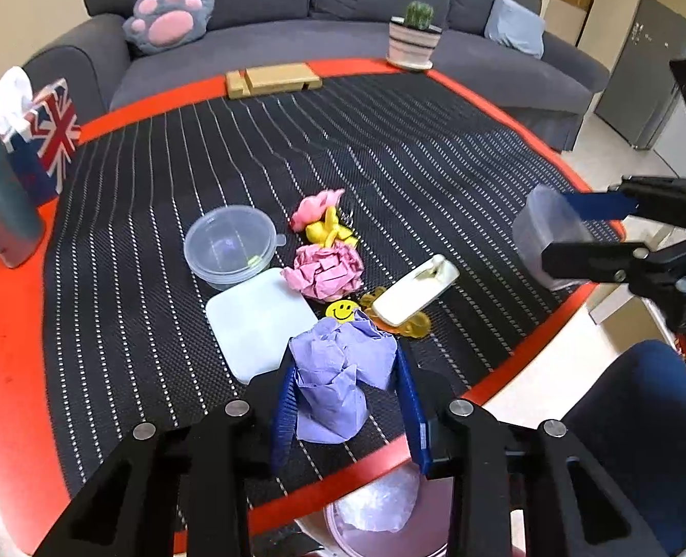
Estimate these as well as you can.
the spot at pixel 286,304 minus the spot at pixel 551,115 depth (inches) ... -36.3
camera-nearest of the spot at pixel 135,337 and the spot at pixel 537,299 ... spot at pixel 135,337
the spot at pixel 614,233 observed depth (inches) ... 11.3
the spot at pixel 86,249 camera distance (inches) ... 7.7
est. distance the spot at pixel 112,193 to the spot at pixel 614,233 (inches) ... 22.4
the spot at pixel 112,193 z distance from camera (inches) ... 9.3
